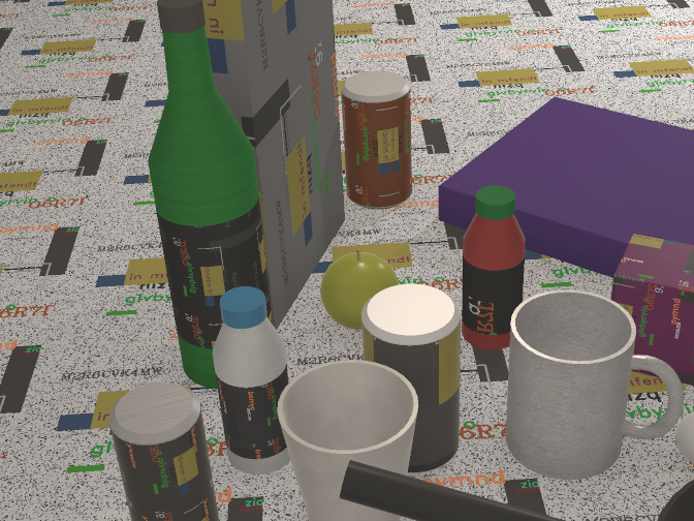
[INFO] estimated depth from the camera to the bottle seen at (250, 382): 70.6 cm.
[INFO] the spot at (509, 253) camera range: 80.9 cm.
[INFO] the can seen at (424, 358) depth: 68.5 cm.
